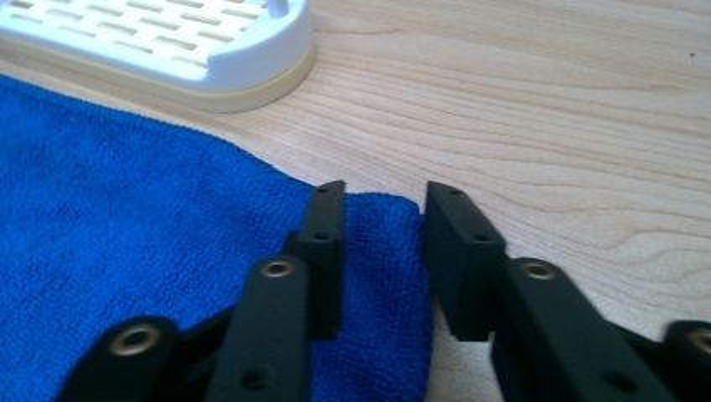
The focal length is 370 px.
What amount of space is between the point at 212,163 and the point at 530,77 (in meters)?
0.126

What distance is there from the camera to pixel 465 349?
0.095 m

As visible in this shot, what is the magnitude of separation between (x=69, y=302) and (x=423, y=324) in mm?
100

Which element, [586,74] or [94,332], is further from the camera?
[586,74]

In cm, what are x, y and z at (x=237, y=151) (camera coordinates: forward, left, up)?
(12.0, 3.9, 1.6)

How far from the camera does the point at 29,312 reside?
0.103m

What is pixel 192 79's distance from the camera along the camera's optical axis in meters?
0.132

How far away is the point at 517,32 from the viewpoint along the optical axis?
0.161m

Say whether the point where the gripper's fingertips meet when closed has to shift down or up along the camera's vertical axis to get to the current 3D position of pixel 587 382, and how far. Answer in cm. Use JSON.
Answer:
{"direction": "down", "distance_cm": 1.6}

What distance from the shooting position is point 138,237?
0.372ft

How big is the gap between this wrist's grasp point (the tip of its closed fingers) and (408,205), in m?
0.018

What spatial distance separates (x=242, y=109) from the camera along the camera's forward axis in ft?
0.466

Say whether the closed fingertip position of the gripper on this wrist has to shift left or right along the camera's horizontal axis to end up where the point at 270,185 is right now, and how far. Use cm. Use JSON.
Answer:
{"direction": "left", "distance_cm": 3.2}

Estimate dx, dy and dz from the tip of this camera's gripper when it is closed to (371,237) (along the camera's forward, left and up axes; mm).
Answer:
(-20, 5, -3)

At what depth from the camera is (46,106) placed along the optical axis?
0.462 ft

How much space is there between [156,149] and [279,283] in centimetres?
8.9

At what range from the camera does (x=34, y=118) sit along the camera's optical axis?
141 millimetres

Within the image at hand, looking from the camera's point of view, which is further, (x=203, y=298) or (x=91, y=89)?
(x=91, y=89)

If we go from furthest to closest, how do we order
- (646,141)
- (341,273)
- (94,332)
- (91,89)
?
1. (91,89)
2. (646,141)
3. (94,332)
4. (341,273)

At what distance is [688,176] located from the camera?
11.9 centimetres

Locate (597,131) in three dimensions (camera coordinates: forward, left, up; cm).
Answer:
(13.0, -8.7, 2.5)

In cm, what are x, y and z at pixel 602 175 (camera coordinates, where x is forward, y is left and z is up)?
(12.1, -8.3, 0.9)

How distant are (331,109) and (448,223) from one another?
8.1 cm

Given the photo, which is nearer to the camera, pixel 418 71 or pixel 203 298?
pixel 203 298

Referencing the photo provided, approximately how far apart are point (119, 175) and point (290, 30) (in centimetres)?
7.8

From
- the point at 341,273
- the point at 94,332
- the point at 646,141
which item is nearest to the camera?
the point at 341,273

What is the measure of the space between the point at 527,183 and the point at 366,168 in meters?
0.054
